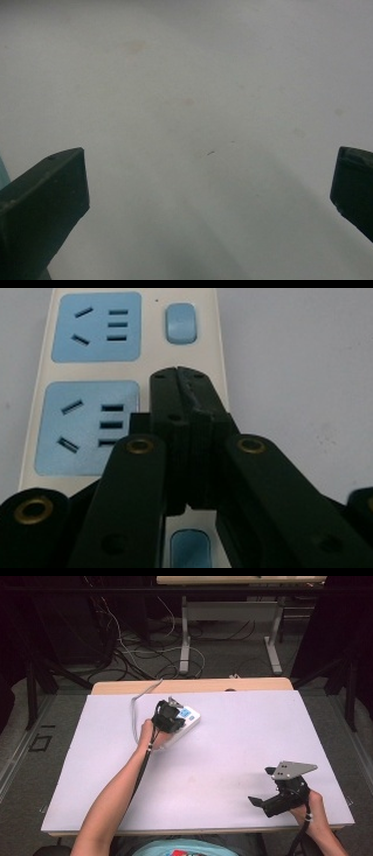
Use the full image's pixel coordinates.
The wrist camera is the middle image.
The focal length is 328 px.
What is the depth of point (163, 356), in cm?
12.3
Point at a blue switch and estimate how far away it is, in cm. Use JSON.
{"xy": [181, 323], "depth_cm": 12.7}
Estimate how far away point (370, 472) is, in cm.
12.9
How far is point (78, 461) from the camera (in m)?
0.107
